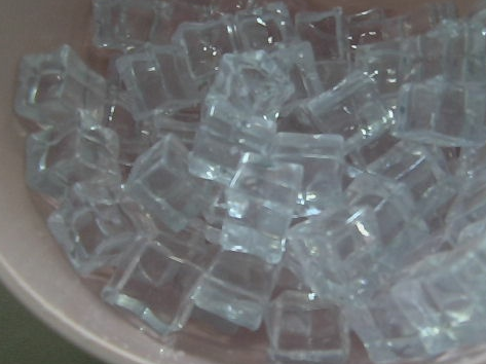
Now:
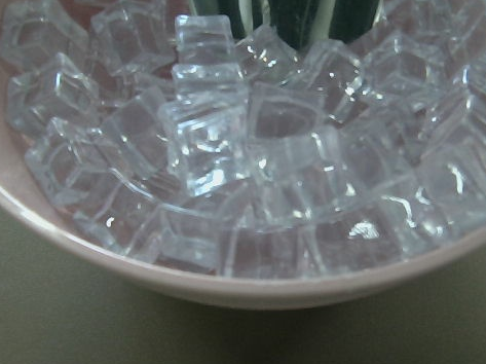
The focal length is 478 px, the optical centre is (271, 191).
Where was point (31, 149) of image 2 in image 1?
[54, 213]
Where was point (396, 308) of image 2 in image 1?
hidden
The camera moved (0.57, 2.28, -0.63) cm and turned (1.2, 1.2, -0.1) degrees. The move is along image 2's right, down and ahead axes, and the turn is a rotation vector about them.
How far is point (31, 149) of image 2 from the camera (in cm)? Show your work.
Same point in image 1: (54, 213)
Lens distortion: small
Without the rotation = (54, 213) rotated by (-1.2, -1.2, 0.1) degrees = (41, 223)
Disparity in y = 223 - 149 = 74 px
Pixels from centre = 223 - 191 = 32 px
Depth = (focal length * move down - pixels from centre * move ahead) / disparity = (478 * 2.28 - 32 * (-0.63)) / 74 = (1089.84 - (-20.16)) / 74 = 1110 / 74 = 15.0 cm
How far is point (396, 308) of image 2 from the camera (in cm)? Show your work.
Same point in image 1: hidden, so can't triangulate
Depth: about 19.5 cm
